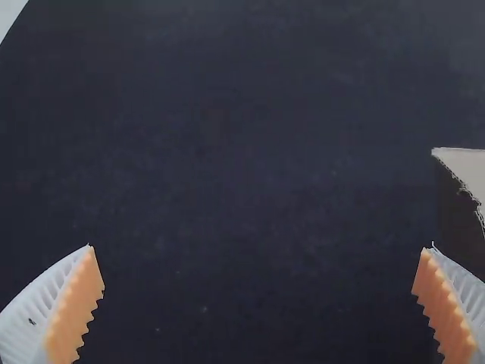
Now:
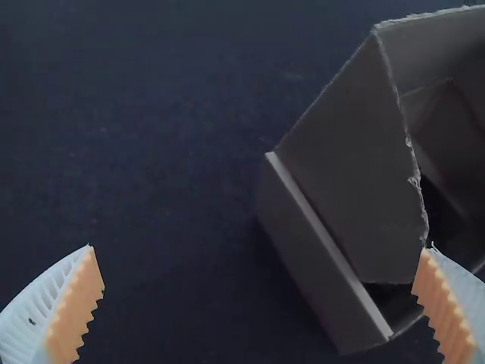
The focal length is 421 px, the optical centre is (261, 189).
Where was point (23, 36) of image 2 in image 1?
[114, 111]
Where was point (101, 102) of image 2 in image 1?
[209, 265]
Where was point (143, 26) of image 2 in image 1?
[277, 159]
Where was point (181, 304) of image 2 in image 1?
out of view
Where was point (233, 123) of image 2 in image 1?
[365, 340]
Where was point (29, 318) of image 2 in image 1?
on the gripper
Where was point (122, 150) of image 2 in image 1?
[226, 344]
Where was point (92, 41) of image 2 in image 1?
[206, 159]
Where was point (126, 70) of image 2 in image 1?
[247, 226]
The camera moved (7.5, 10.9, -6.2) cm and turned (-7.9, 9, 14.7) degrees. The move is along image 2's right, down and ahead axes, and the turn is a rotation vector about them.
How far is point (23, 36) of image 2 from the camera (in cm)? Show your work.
Same point in image 1: (114, 111)
Lens distortion: too large to triangulate
Depth ≈ 39.5 cm
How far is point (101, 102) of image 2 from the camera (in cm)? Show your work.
Same point in image 1: (209, 265)
Lens distortion: too large to triangulate
Depth ≈ 35.6 cm
